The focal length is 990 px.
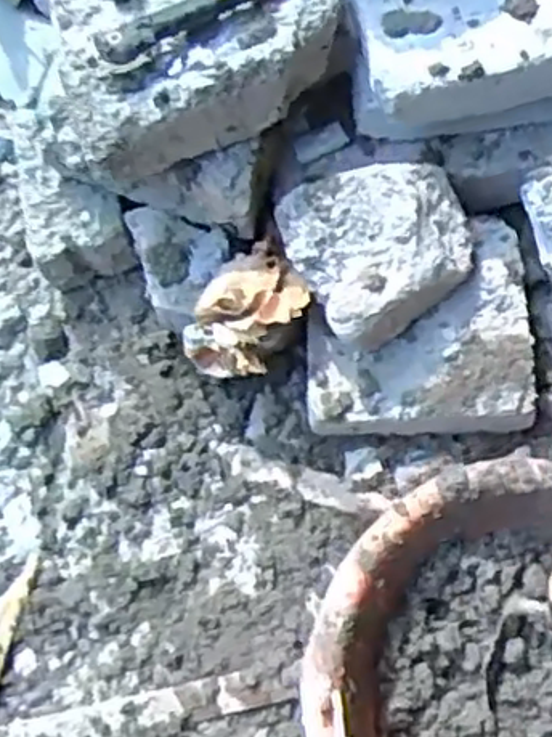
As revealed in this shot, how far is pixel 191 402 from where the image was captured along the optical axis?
94.4cm

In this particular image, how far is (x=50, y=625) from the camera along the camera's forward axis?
90.1cm

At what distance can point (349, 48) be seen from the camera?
35.26 inches

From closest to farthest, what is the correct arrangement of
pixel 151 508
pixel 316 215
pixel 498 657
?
pixel 498 657 → pixel 316 215 → pixel 151 508

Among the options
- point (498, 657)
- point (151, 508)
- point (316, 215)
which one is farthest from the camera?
point (151, 508)

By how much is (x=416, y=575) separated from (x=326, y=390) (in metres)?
0.189

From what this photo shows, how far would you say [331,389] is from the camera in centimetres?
86.9

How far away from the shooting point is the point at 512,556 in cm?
75.0

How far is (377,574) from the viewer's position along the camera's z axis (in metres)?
0.704

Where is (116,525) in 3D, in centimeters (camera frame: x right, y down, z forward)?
(-13.8, 13.5, 91.8)

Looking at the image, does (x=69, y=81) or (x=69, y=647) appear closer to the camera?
(x=69, y=81)

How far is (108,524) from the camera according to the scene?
91.9cm

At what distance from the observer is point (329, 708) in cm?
66.9

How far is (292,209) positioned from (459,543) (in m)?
0.307

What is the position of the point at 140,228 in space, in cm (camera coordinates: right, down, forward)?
(-12.3, -12.9, 91.5)

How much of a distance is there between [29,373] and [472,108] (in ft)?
1.598

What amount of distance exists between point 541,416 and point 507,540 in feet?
0.582

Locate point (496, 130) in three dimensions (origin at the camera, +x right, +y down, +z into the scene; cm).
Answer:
(20.6, -22.2, 89.8)

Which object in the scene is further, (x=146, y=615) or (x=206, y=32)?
(x=146, y=615)

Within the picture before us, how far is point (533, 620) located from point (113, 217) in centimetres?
50.1

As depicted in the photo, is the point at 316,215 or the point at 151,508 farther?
the point at 151,508

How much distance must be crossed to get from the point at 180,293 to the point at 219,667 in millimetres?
315

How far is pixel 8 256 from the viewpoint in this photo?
104.1cm
